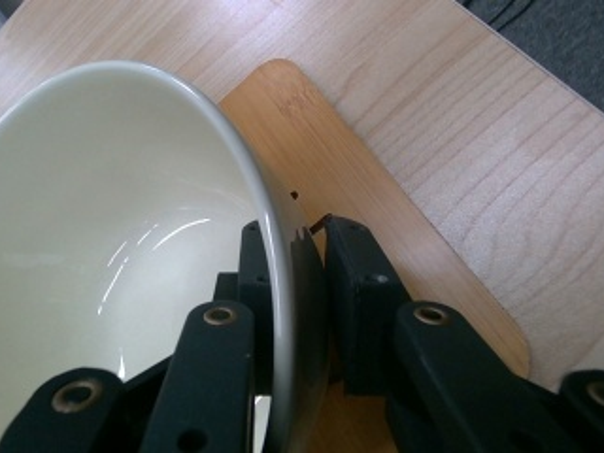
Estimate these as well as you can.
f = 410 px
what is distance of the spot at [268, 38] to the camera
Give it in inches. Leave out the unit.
6.8
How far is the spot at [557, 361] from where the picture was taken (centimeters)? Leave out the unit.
10.5
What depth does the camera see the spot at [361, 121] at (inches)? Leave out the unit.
5.6
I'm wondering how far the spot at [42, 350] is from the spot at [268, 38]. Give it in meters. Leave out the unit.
0.159
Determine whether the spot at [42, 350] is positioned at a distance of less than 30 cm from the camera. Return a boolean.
True
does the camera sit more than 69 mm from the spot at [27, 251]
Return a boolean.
True
